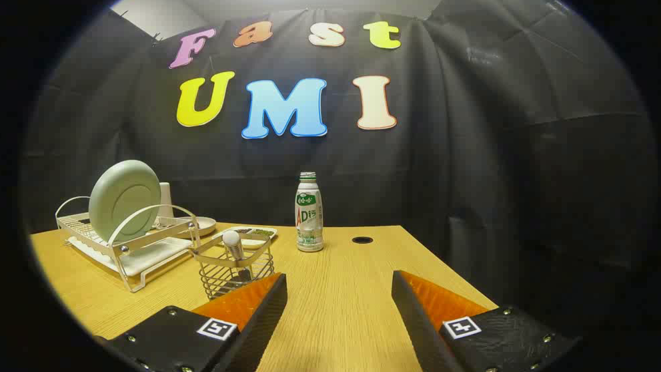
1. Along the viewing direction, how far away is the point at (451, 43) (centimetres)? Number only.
66.1
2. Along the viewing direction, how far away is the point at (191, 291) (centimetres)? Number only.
26.1
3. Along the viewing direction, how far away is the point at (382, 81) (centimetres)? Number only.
84.8
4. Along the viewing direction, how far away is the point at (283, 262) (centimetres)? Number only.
42.5
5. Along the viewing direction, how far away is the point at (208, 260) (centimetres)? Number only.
22.1
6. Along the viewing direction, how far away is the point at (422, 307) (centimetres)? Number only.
9.0
